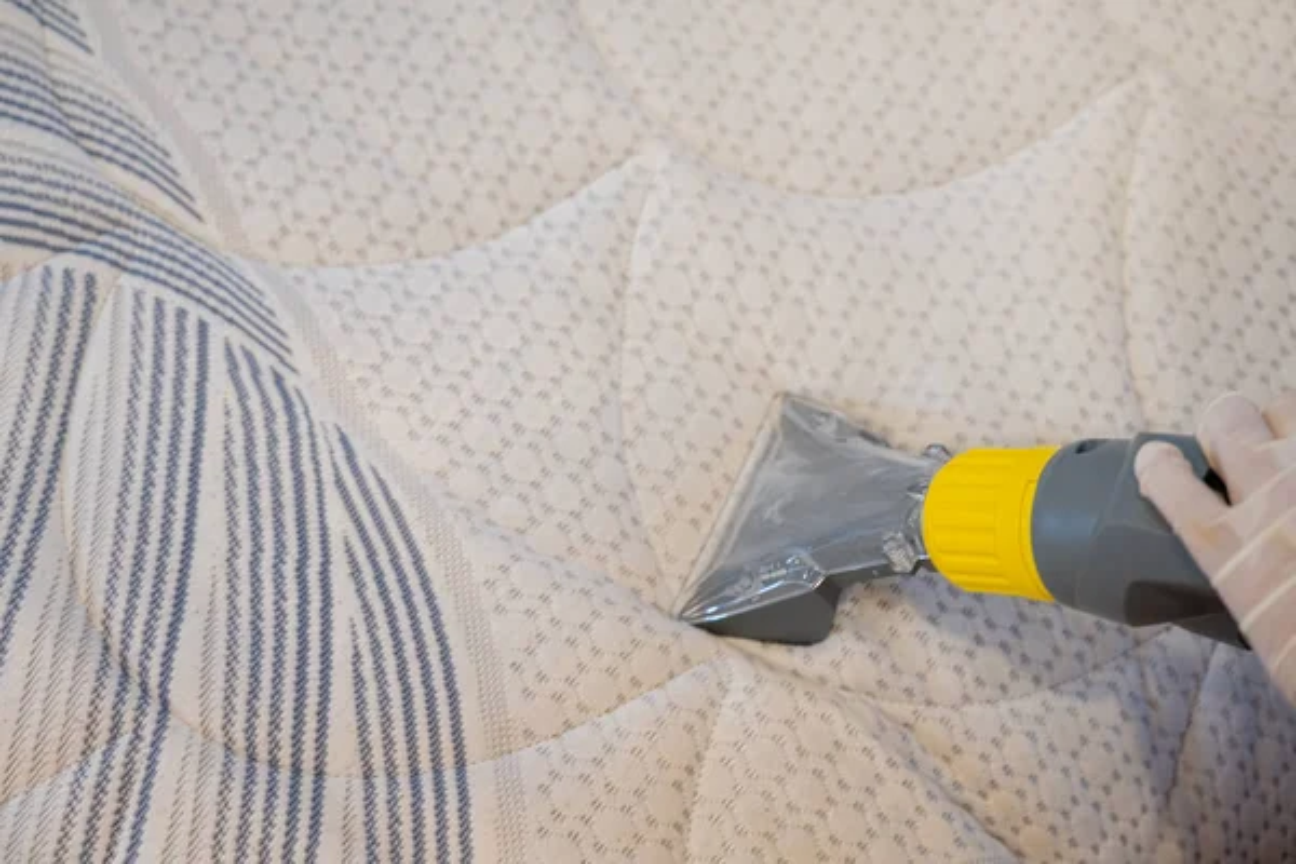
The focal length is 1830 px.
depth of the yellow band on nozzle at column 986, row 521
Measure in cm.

60.5 cm.

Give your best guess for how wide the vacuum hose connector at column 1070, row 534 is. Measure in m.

0.053 m.

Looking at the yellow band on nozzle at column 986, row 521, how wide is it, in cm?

4.7 cm.

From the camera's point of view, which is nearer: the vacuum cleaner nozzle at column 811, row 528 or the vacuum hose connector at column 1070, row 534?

The vacuum hose connector.

